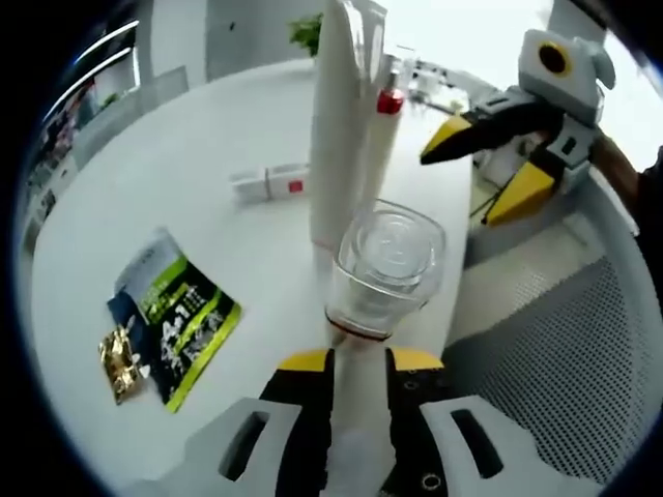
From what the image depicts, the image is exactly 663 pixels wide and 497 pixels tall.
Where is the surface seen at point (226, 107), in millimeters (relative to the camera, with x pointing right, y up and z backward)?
(-314, 367, -387)

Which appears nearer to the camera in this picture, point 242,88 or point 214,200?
point 214,200

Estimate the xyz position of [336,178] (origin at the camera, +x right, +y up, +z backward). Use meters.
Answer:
(-0.009, 0.039, -0.108)

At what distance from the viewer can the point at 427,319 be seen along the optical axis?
17.1 centimetres

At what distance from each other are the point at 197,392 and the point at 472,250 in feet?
0.997

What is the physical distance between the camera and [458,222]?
243 millimetres

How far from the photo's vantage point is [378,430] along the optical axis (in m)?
0.118

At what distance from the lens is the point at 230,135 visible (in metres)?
0.299

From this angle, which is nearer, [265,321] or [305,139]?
[265,321]

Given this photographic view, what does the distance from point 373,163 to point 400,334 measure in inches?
5.08

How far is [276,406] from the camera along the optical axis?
0.193ft

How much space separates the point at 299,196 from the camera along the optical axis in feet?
0.745

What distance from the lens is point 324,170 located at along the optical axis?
0.339ft

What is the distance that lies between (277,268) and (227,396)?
11.3 centimetres

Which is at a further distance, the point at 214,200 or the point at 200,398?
the point at 214,200

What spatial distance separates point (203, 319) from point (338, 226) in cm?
13.0

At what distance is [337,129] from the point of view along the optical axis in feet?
0.270

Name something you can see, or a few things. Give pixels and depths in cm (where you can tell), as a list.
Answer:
- clear cap (381, 271)
- tall white tube (338, 124): 8.0 cm
- white counter (208, 208): 20.3 cm
- snack packet (172, 321): 13.1 cm
